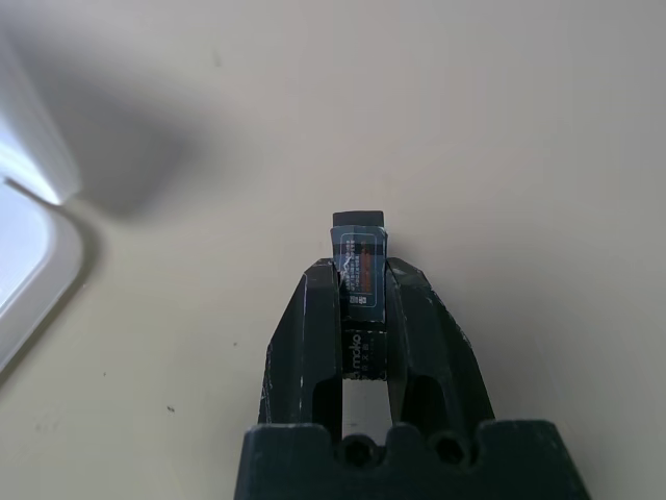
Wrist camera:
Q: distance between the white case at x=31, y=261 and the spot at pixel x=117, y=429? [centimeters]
6.8
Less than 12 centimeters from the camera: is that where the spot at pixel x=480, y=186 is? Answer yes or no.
No
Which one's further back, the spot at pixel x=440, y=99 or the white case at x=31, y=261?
spot at pixel x=440, y=99
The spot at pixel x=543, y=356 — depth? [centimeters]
13.5
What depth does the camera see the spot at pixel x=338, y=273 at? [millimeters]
113
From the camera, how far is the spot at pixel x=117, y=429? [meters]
0.133
